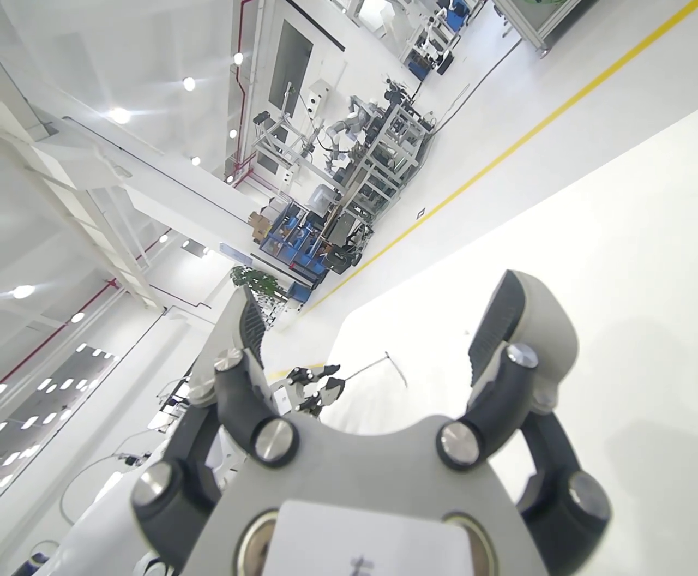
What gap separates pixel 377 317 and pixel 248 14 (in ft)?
27.88

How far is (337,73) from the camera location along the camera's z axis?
6.47 meters

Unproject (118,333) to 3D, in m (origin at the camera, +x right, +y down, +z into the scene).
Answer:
(-6.801, 1.724, 6.581)

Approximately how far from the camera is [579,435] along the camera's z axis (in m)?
0.18

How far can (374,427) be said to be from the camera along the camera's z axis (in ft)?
1.25

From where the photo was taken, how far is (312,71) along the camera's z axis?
6537 millimetres

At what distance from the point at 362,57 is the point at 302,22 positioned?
1.65m

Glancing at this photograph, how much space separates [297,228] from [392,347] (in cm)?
541.2

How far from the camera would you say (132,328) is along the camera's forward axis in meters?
6.73

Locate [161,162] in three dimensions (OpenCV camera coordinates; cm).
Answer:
(-445.3, -228.0, 518.5)

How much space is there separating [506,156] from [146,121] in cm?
739.8

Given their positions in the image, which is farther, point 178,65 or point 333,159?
point 178,65

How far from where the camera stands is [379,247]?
3.27m

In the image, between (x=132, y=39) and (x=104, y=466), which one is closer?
(x=132, y=39)

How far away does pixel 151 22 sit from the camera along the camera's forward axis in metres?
4.38

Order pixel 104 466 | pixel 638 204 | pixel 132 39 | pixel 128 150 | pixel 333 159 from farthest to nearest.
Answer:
pixel 104 466 → pixel 128 150 → pixel 132 39 → pixel 333 159 → pixel 638 204

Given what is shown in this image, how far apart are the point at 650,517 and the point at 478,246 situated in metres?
0.33

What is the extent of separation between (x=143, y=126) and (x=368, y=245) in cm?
595.8

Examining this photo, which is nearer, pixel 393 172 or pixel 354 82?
pixel 393 172

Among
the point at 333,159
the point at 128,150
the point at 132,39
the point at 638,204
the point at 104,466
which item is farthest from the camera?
the point at 104,466

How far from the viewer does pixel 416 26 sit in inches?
236.57

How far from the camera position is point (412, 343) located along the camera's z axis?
0.42 m

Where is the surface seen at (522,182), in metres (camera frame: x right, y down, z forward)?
(0.943, -0.538, 1.503)
